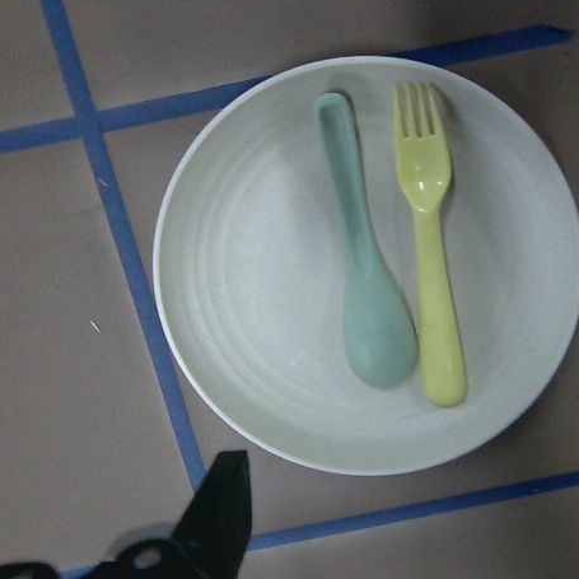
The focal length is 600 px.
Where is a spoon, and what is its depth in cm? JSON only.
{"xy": [378, 325], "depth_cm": 31.1}
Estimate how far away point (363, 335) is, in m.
0.312
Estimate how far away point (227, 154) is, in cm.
27.7
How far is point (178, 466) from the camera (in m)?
0.333
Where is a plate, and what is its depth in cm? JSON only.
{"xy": [247, 244], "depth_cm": 29.5}
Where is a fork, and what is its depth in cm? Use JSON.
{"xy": [423, 153], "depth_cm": 27.3}
